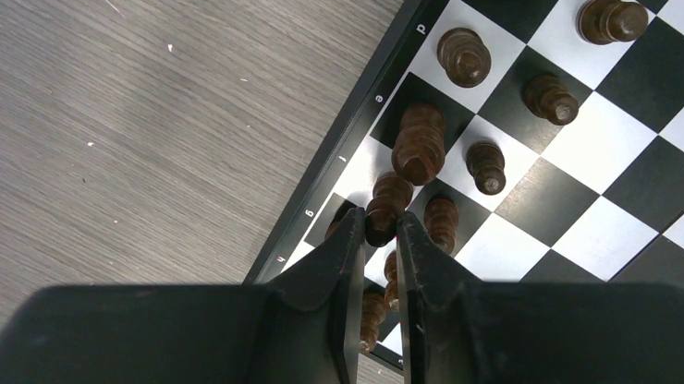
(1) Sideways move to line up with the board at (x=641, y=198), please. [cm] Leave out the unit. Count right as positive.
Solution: 10.8
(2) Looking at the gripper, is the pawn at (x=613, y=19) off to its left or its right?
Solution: right
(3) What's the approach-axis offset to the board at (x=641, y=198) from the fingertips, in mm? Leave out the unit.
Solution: 13
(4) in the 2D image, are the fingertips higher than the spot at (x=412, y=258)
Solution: yes
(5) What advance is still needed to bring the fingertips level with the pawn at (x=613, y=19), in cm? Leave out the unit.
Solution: 2.9
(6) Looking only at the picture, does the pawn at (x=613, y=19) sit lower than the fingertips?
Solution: no
